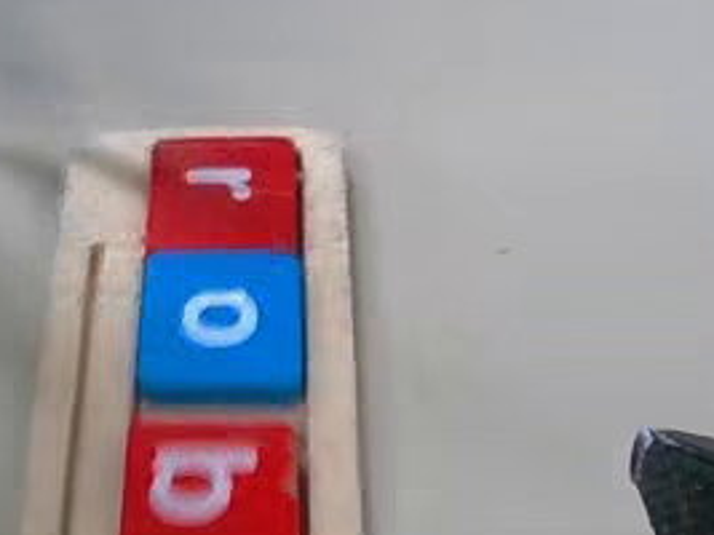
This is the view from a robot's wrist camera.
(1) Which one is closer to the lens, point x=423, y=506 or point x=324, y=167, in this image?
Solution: point x=423, y=506
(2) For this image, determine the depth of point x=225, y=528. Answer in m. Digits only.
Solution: 0.178
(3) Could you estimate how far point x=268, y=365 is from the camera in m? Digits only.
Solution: 0.197
